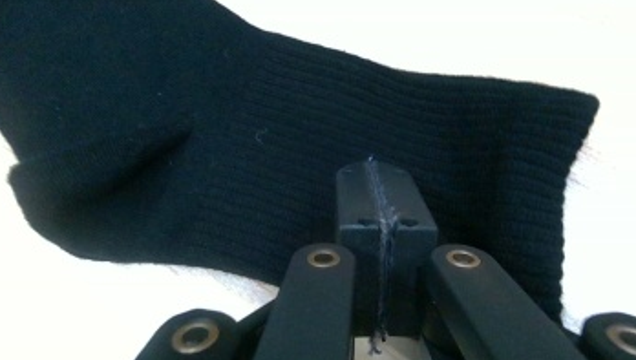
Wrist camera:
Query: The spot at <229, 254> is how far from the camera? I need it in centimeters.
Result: 10.1 centimeters
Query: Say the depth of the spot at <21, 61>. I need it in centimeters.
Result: 13.6 centimeters
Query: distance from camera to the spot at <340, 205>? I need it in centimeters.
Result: 8.2 centimeters
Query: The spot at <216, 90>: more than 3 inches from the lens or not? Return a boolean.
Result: true
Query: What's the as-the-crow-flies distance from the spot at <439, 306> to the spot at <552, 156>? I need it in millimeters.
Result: 46 millimeters
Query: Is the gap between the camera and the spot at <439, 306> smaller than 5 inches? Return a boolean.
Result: true
